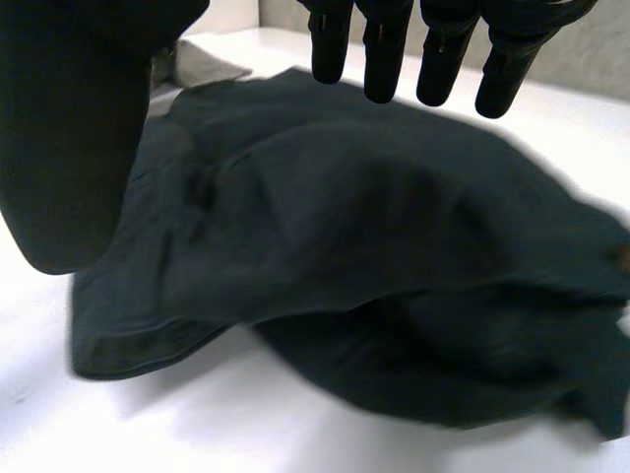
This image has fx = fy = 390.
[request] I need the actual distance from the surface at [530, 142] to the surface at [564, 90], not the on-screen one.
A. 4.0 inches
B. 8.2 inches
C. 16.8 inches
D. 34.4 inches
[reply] B
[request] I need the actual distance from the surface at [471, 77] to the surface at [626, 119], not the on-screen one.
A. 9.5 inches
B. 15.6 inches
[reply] A
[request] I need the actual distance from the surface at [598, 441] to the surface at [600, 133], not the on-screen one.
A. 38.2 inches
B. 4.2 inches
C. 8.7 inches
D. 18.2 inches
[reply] D
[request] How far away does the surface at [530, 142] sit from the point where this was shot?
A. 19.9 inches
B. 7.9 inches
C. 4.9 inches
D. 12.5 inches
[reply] A
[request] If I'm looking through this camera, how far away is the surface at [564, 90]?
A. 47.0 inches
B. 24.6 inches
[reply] B
